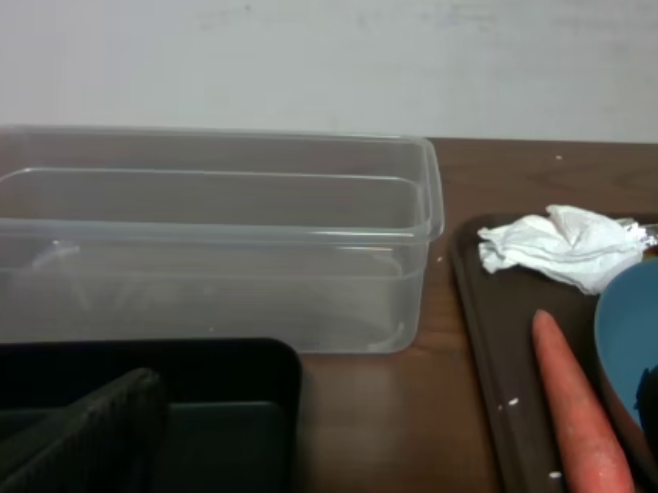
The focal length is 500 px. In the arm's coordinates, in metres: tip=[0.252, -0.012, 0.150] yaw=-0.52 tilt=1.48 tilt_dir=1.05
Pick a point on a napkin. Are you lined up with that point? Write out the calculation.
Napkin: at (559, 243)
Spot straight below the gripper: below the image
Gap right in the image ≈ 0.126 m
Gap up in the image ≈ 0.253 m
Image right, in the arm's axes = (cos(yaw), sin(yaw)) = (cos(-0.52), sin(-0.52)) = (0.868, -0.497)
Image up, in the arm's axes = (-sin(yaw), cos(yaw)) = (0.497, 0.868)
Move = gap right · image right + gap up · image up = 0.126 · (0.868, -0.497) + 0.253 · (0.497, 0.868) = (0.235, 0.157) m
Target = tip + move = (0.252, -0.012) + (0.235, 0.157) = (0.487, 0.145) m
Distance to move = √(0.235² + 0.157²) = 0.283 m
Lined up (within 0.02 m)? 0.283 ≥ 0.02, so no
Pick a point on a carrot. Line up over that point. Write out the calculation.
Carrot: at (586, 407)
Spot straight below the gripper: below the image
Gap right in the image ≈ 0.100 m
Gap up in the image ≈ 0.103 m
Image right, in the arm's axes = (cos(yaw), sin(yaw)) = (cos(-0.52), sin(-0.52)) = (0.868, -0.497)
Image up, in the arm's axes = (-sin(yaw), cos(yaw)) = (0.497, 0.868)
Move = gap right · image right + gap up · image up = 0.100 · (0.868, -0.497) + 0.103 · (0.497, 0.868) = (0.138, 0.040) m
Target = tip + move = (0.252, -0.012) + (0.138, 0.040) = (0.390, 0.028) m
Distance to move = √(0.138² + 0.040²) = 0.144 m
Already lined up (within 0.02 m)? 0.144 ≥ 0.02, so no
